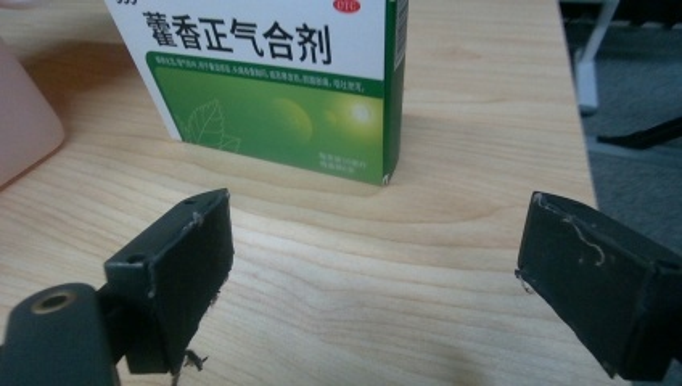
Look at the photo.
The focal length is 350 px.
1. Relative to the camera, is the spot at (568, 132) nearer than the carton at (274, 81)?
No
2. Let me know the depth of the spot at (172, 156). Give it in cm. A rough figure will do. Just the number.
21
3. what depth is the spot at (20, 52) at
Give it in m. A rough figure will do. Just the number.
0.36
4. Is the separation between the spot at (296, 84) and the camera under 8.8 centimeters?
No
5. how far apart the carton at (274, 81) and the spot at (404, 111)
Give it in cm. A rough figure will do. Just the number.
10
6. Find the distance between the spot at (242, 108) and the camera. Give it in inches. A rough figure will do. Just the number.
7
